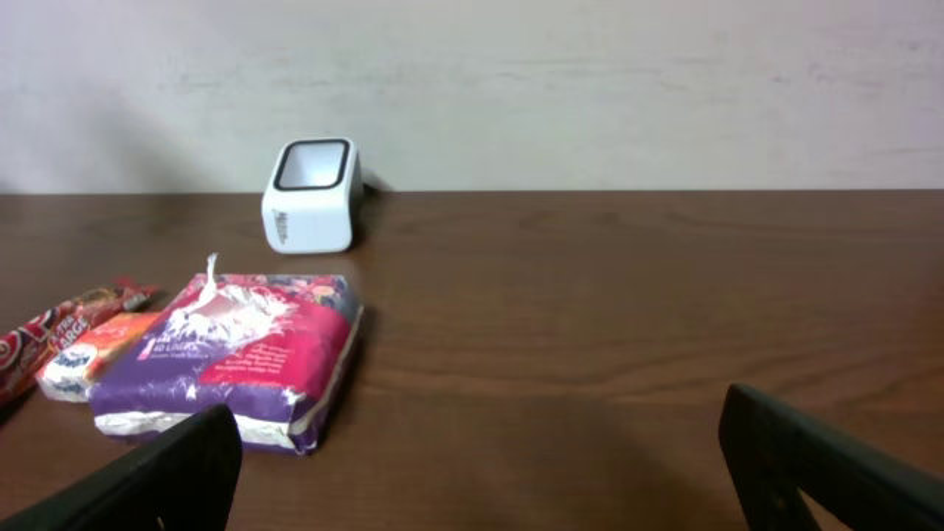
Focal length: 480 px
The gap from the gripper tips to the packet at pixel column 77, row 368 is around 34.0 centimeters.
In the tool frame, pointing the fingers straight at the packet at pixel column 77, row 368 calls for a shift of 25.9 centimeters left and 12.2 centimeters down.
